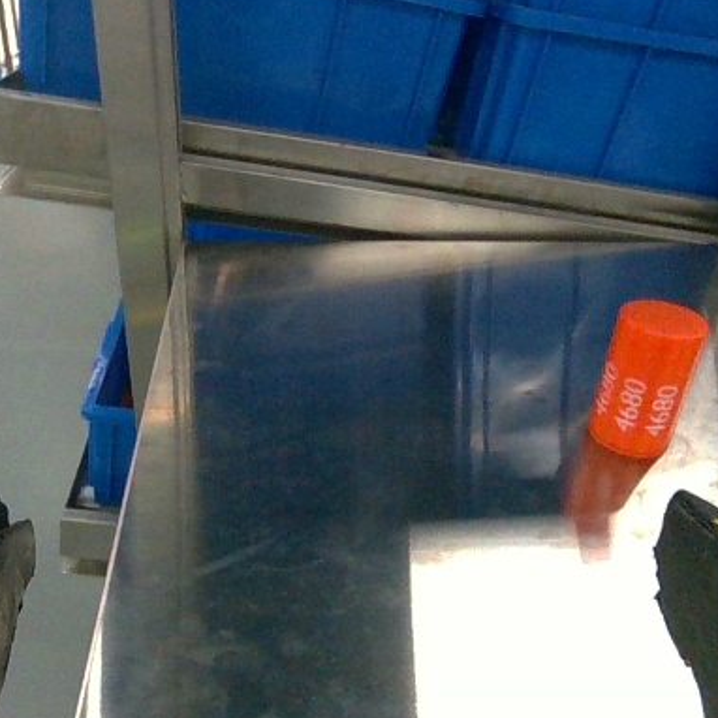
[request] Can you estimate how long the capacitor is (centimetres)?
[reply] 9.5 centimeters
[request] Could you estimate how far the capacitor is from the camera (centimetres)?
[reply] 41.7 centimeters
